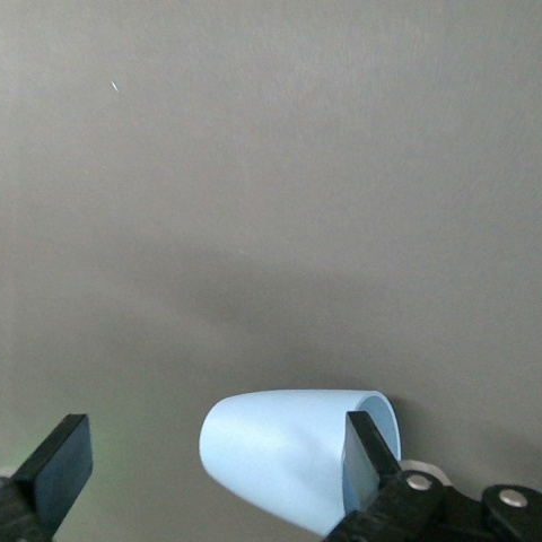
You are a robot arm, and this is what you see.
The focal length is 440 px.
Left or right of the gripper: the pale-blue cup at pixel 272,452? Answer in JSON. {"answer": "right"}
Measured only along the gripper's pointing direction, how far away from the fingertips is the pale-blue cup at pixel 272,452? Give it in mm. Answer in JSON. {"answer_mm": 54}
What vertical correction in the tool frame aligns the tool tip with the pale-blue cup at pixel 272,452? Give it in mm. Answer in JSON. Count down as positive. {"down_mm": 32}
